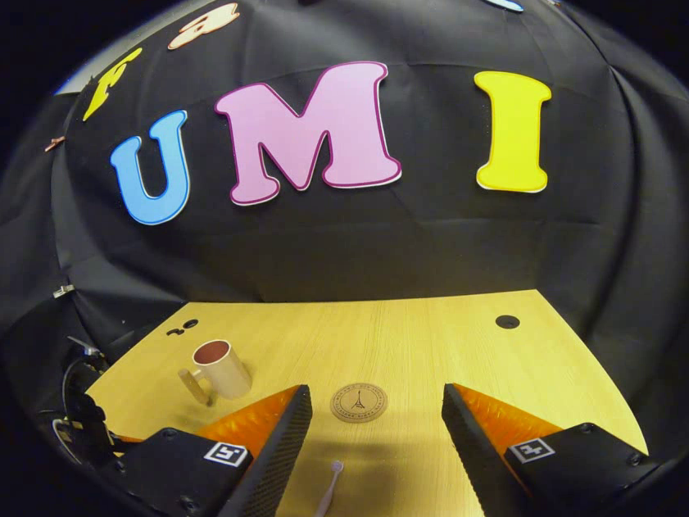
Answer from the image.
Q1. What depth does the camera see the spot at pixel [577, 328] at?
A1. 485 millimeters

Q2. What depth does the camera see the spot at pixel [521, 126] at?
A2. 375 millimeters

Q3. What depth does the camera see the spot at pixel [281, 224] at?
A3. 572 millimeters

